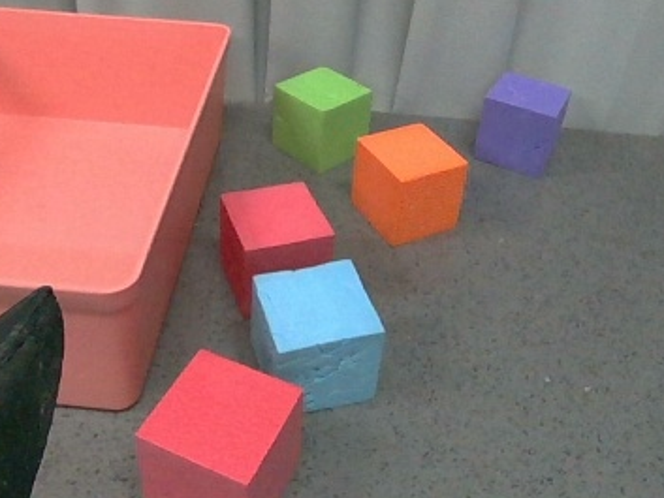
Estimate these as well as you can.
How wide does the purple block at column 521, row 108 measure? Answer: ~2.6 inches
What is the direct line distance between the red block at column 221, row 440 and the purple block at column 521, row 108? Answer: ~15.7 inches
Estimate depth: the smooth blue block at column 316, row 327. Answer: ~15.9 inches
